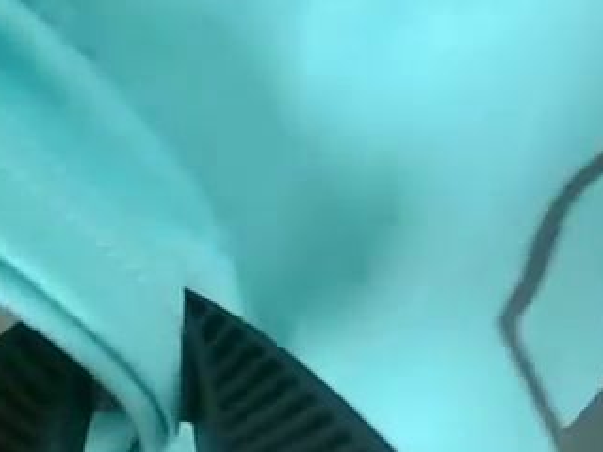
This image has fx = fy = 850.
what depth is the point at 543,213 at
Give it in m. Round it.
The point at 543,213 has a depth from the camera of 0.15 meters.

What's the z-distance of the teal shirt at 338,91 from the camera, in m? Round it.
The depth of the teal shirt at 338,91 is 0.14 meters.

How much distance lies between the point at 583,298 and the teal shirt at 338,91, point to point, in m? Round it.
The point at 583,298 and the teal shirt at 338,91 sit about 0.06 meters from each other.

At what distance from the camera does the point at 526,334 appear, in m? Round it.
The image puts the point at 526,334 at a depth of 0.16 meters.

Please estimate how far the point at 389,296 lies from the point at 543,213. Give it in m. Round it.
A straight line from the point at 389,296 to the point at 543,213 would be 0.03 meters long.

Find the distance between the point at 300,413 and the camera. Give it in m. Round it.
The camera sees the point at 300,413 at a depth of 0.10 meters.

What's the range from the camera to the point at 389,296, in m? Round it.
The image puts the point at 389,296 at a depth of 0.16 meters.

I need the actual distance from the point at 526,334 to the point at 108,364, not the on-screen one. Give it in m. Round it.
The direct distance between the point at 526,334 and the point at 108,364 works out to 0.08 meters.

